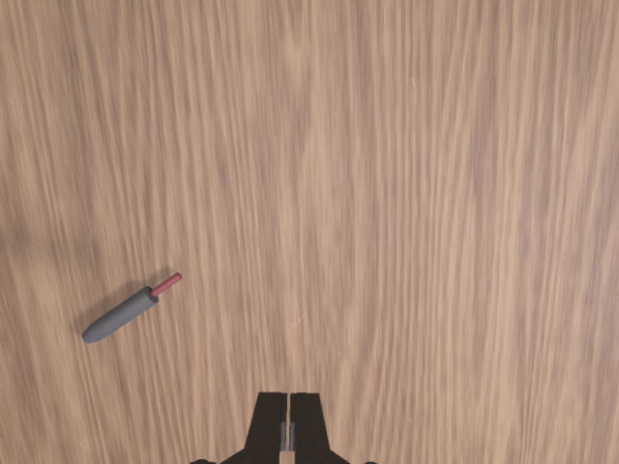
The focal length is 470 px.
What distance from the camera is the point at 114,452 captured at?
263 millimetres

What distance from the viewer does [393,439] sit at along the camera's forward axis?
0.887 ft

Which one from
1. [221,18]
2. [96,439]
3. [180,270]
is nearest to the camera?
[221,18]

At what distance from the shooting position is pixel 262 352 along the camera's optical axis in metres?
0.252

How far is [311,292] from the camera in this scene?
24.4 cm

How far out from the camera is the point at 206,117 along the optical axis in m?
0.219

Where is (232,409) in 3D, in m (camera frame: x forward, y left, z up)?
(0.260, 0.043, -0.099)

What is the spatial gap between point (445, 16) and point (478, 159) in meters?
0.068

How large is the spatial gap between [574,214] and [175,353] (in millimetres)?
222

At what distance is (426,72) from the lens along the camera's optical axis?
0.718ft

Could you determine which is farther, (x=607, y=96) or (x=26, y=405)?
(x=26, y=405)

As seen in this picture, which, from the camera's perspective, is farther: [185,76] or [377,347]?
[377,347]

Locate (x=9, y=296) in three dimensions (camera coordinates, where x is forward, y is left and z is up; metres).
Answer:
(0.236, 0.152, -0.033)

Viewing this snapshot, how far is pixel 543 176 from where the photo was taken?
0.771ft

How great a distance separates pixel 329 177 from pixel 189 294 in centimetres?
9.4

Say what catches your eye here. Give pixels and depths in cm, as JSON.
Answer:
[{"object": "plug", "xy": [127, 311], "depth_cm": 23.1}]

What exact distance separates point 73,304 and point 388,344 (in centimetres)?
16.6

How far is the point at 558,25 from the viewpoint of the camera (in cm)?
21.7
